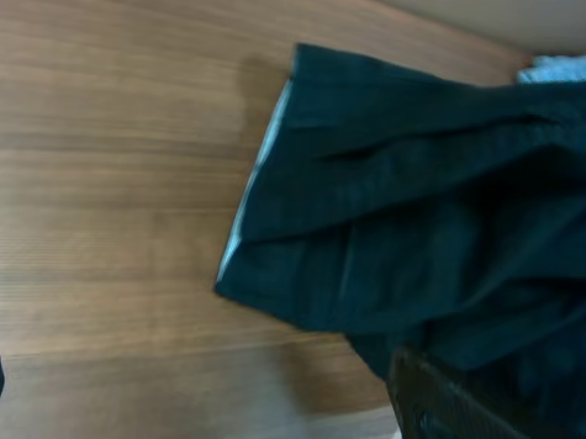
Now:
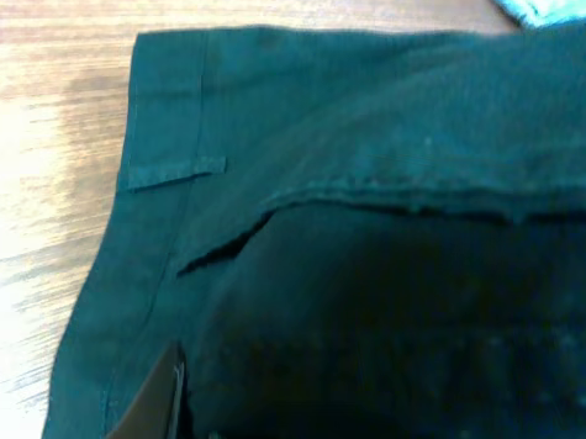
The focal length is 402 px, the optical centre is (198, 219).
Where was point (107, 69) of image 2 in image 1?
[264, 55]
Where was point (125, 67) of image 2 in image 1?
[273, 57]
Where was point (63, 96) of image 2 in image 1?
[239, 65]
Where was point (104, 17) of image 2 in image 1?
[266, 22]
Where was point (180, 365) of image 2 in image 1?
on the gripper
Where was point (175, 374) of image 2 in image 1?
on the gripper
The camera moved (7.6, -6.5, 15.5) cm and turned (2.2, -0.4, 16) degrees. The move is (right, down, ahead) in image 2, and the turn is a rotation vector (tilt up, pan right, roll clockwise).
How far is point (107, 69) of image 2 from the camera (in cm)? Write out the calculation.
Same point in image 1: (264, 55)
Lens distortion: small
With the camera's turn undone = (264, 55) rotated by (-2.2, 0.4, -16) degrees = (221, 60)
Parallax in x = 221 - 107 = 114 px
Pixels from centre = 221 - 198 = 23 px
Depth = (focal length * move right - pixels from centre * move ahead) / parallax = (402 * 7.6 - 23 * 15.5) / 114 = (3055.2 - 356.5) / 114 = 2698.7 / 114 = 23.7 cm
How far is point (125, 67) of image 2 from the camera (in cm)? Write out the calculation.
Same point in image 1: (273, 57)
Lens distortion: small
With the camera's turn undone = (273, 57) rotated by (-2.2, 0.4, -16) degrees = (230, 60)
Parallax in x = 230 - 125 = 105 px
Pixels from centre = 230 - 198 = 32 px
Depth = (focal length * move right - pixels from centre * move ahead) / parallax = (402 * 7.6 - 32 * 15.5) / 105 = (3055.2 - 496) / 105 = 2559.2 / 105 = 24.4 cm
